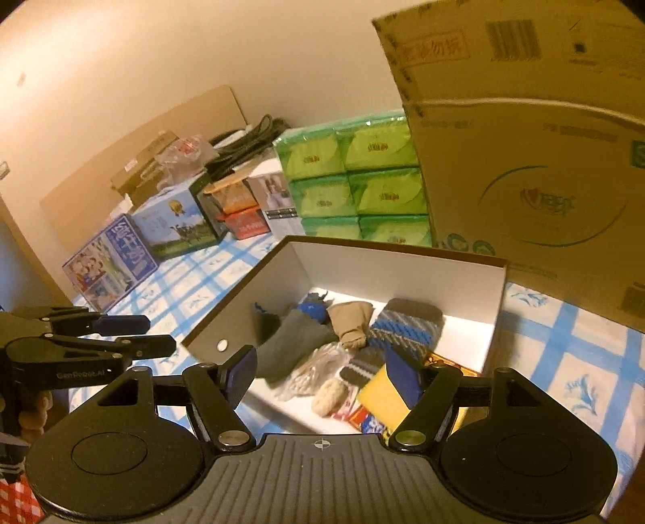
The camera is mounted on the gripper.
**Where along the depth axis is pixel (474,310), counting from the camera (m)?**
The distance from the camera to pixel (474,310) is 0.362 m.

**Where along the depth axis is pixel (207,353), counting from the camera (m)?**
The depth of pixel (207,353) is 0.400 m.

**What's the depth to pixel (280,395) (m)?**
From where the picture was taken, pixel (280,395) is about 0.396 m away.

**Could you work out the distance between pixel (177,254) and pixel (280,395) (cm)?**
The distance from pixel (177,254) to pixel (280,395) is 71.5 cm.

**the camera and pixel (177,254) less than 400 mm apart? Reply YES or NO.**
NO

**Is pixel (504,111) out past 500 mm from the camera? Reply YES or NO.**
NO

